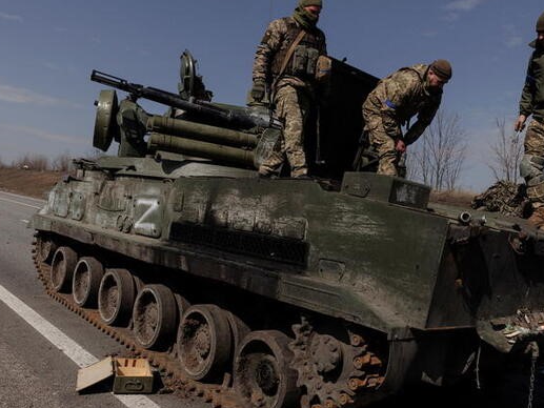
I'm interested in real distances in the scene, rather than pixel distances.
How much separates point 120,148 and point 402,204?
5.10m

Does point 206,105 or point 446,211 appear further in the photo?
point 206,105

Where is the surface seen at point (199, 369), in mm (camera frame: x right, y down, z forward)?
(-630, 1448, 5033)

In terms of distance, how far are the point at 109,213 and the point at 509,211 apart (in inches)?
186

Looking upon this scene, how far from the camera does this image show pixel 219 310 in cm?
504

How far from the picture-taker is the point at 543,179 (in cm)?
559

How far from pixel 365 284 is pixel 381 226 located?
0.38 m

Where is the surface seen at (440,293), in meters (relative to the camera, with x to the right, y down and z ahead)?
(1.00, 0.54, 3.34)

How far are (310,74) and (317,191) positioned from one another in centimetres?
209

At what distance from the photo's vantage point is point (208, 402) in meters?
4.68

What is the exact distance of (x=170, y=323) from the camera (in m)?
5.68

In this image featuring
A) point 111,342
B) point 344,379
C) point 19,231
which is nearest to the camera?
point 344,379

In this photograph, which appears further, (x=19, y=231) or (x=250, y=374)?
(x=19, y=231)

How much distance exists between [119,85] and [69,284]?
2939mm

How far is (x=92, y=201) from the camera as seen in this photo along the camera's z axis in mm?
7508

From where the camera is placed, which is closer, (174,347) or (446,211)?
(446,211)

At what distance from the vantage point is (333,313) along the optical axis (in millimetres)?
3531

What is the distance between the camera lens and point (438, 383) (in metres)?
3.63

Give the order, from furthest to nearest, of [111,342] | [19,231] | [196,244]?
1. [19,231]
2. [111,342]
3. [196,244]

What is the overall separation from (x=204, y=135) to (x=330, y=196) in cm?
300

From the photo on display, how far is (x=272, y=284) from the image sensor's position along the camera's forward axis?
4054mm

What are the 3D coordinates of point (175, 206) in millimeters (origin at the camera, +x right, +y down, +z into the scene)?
(-941, 27, 5683)

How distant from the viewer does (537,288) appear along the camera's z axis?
13.4ft
